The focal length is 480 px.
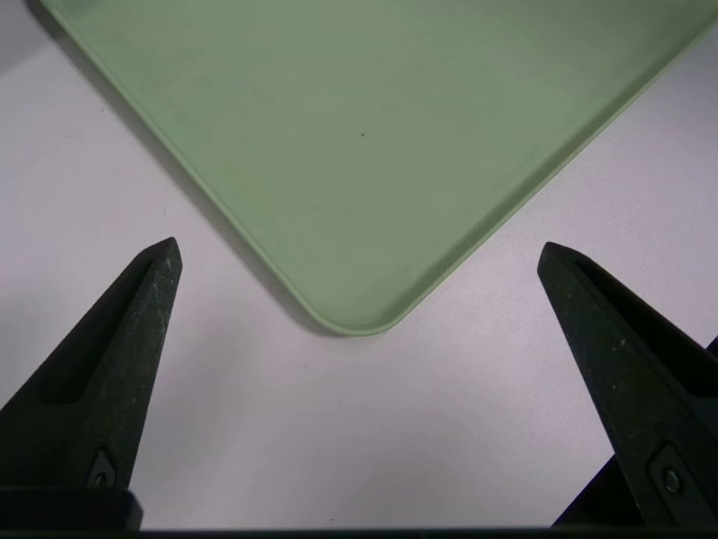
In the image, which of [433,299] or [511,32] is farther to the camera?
[511,32]

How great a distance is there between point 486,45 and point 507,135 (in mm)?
57

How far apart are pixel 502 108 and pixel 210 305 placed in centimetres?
20.2

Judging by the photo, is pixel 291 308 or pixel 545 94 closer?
pixel 291 308

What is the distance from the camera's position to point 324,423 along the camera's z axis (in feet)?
0.801

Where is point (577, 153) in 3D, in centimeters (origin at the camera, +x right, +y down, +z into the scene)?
(12.8, -6.8, 29.4)

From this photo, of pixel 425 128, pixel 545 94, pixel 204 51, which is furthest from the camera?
pixel 545 94

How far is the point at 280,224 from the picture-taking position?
25.1 cm

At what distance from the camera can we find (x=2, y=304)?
0.706 feet

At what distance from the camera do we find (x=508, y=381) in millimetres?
271

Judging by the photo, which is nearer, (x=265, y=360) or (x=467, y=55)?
(x=265, y=360)

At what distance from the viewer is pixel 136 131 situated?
241 millimetres

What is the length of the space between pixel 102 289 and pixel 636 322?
8.74 inches

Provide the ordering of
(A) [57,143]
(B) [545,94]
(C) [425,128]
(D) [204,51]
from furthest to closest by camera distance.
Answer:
(B) [545,94] > (C) [425,128] > (D) [204,51] > (A) [57,143]

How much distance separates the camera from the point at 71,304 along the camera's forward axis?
0.223 m

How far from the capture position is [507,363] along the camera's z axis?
0.893 ft

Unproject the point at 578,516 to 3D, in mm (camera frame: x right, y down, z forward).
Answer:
(124, 140, 280)

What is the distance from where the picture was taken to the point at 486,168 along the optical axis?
0.283 metres

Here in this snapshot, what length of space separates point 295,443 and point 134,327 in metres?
0.170

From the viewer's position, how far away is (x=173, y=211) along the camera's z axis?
240 millimetres

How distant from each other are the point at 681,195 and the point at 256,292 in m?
0.269

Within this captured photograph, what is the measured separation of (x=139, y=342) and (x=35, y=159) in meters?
0.193

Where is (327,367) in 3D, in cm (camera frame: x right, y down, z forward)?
(-1.7, 5.0, 24.9)
